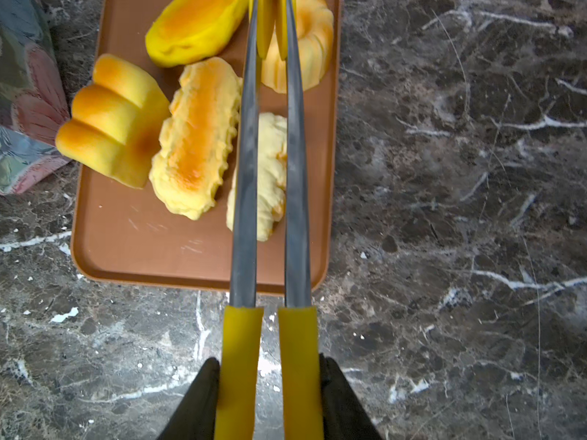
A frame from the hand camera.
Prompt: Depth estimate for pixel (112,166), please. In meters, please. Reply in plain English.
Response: Measured from the camera, pixel (112,166) is 0.200 m away.

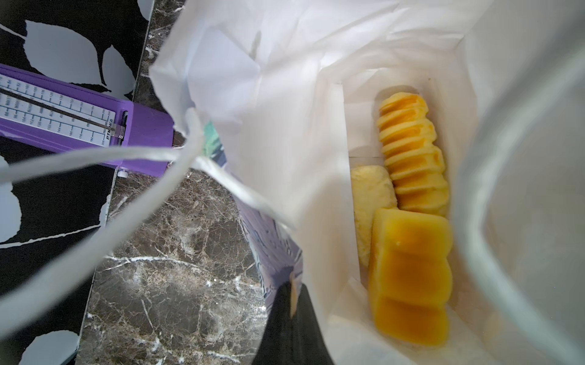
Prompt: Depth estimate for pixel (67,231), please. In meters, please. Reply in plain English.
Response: Measured from the camera, pixel (67,231) is 0.329 m away.

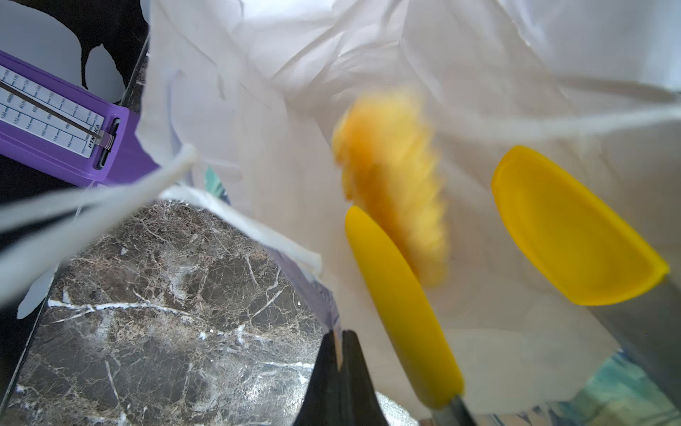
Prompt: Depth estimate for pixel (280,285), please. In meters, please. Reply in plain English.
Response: Measured from the camera, pixel (280,285) is 0.293 m away.

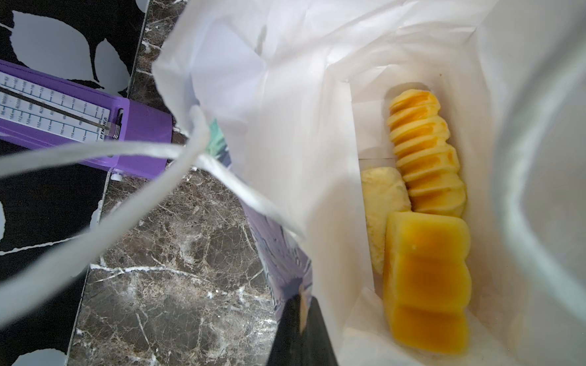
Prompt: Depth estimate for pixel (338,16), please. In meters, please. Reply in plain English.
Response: Measured from the camera, pixel (338,16) is 0.106 m away.

